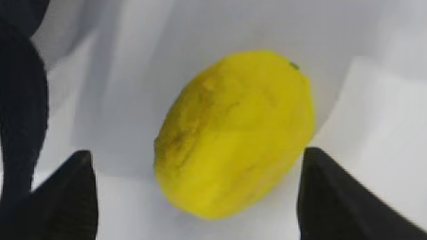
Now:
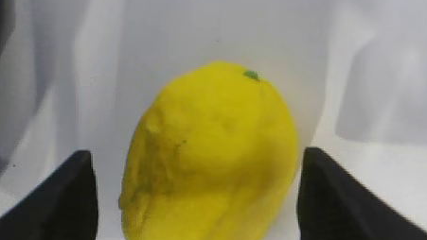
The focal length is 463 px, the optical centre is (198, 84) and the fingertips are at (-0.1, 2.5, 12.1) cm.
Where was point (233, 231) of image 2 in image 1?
[255, 182]
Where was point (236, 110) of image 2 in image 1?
[281, 89]
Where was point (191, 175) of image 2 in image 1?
[236, 131]
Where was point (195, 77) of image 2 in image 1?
[252, 57]
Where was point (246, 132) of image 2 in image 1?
[286, 107]
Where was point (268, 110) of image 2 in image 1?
[304, 94]
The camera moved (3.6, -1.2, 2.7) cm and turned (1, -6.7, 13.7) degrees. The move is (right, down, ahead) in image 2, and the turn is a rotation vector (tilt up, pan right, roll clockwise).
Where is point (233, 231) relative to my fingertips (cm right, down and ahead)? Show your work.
In image 1: (255, 182)
Lens distortion: small
With the camera's turn undone = (255, 182) rotated by (-1, 6.7, -13.7) degrees = (334, 170)
Shift in x = 334 - 233 = 101 px
Pixels from centre = 334 - 198 = 136 px
Depth = (focal length × move right - pixels from centre × move ahead) / shift = (463 × 3.6 - 136 × 2.7) / 101 = (1666.8 - 367.2) / 101 = 1299.6 / 101 = 12.9 cm
Right of the camera = (x - centre x) × depth / focal length = (233 - 198) × 12.9 / 463 = 1.0 cm
Down from the camera = (y - centre y) × depth / focal length = (231 - 84) × 12.9 / 463 = 4.1 cm
From the fingertips = (right, down, depth) - fingertips = (1.0, 4.1, 12.9) - (-0.1, 2.5, 12.1) = (1.1, 1.6, 0.8) cm
Between the fingers? maybe
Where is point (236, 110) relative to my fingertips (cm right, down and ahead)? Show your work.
In image 1: (281, 89)
Lens distortion: small
With the camera's turn undone = (281, 89) rotated by (-1, 6.7, -13.7) degrees = (338, 70)
Shift in x = 338 - 236 = 102 px
Pixels from centre = 338 - 198 = 140 px
Depth = (focal length × move right - pixels from centre × move ahead) / shift = (463 × 3.6 - 140 × 2.7) / 102 = (1666.8 - 378) / 102 = 1288.8 / 102 = 12.6 cm
Right of the camera = (x - centre x) × depth / focal length = (236 - 198) × 12.6 / 463 = 1.0 cm
Down from the camera = (y - centre y) × depth / focal length = (110 - 84) × 12.6 / 463 = 0.7 cm
From the fingertips = (right, down, depth) - fingertips = (1.0, 0.7, 12.6) - (-0.1, 2.5, 12.1) = (1.1, -1.8, 0.5) cm
Between the fingers? maybe
